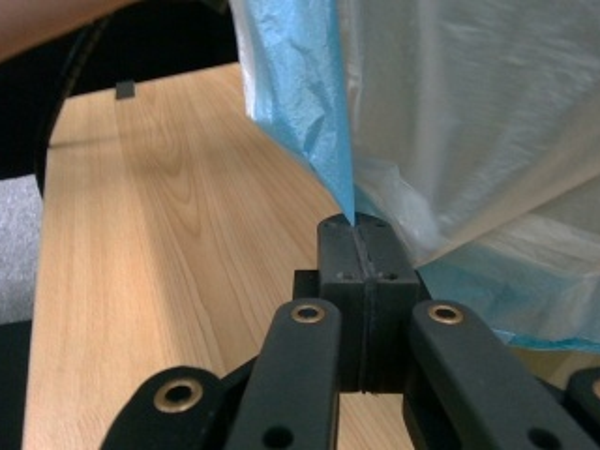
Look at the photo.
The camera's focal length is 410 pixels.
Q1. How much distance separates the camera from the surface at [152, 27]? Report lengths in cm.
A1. 104.7 centimetres

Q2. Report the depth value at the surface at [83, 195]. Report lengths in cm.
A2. 32.2 centimetres

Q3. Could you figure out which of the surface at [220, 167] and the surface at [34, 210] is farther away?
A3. the surface at [34, 210]

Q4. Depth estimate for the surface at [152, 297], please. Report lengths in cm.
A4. 23.6 centimetres

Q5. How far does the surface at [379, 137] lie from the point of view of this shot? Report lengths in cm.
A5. 11.7 centimetres

